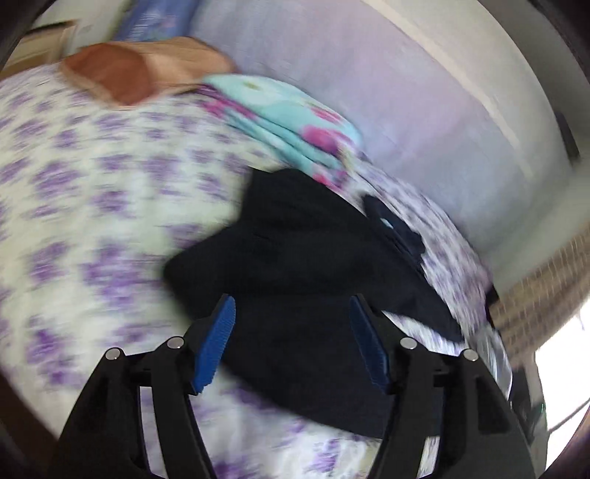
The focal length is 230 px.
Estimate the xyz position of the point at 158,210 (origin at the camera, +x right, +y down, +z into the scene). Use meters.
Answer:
(-0.146, -0.035, 0.215)

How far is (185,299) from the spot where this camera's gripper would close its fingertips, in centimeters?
10.2

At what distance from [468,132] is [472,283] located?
69.3 cm

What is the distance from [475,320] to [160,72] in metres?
1.388

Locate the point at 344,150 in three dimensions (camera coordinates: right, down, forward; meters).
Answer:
(0.125, -0.218, 0.496)

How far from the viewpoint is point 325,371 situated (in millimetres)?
196

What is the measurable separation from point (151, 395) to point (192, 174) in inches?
10.63

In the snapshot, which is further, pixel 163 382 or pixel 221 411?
pixel 221 411

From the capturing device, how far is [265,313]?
20.8 centimetres

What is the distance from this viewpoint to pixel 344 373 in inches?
7.94

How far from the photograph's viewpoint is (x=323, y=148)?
48.8cm

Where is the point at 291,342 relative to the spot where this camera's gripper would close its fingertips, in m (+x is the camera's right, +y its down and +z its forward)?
(0.000, 0.060, 0.070)

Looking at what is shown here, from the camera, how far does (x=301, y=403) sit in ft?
0.547

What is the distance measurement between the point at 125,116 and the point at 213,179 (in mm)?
218

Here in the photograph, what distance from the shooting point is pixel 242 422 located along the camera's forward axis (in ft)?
0.432

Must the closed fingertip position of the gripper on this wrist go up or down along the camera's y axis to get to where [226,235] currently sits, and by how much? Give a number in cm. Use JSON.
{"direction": "up", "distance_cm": 4.2}

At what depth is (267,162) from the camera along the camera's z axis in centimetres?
44.1

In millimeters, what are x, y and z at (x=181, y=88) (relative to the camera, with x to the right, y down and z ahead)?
(-267, -372, 404)

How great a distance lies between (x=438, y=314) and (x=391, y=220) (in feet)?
0.997

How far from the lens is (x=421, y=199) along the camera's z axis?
820mm

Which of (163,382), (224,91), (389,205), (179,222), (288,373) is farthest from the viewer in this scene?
(389,205)

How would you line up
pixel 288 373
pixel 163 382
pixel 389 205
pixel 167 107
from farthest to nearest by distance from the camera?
pixel 389 205 → pixel 167 107 → pixel 288 373 → pixel 163 382

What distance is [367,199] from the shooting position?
65.7 cm

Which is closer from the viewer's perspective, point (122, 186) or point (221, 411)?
point (221, 411)

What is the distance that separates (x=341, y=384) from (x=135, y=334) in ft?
0.634

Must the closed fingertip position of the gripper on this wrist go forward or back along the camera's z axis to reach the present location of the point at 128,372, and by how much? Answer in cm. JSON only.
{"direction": "back", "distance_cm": 7.4}

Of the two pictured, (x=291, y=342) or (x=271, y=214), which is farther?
(x=271, y=214)
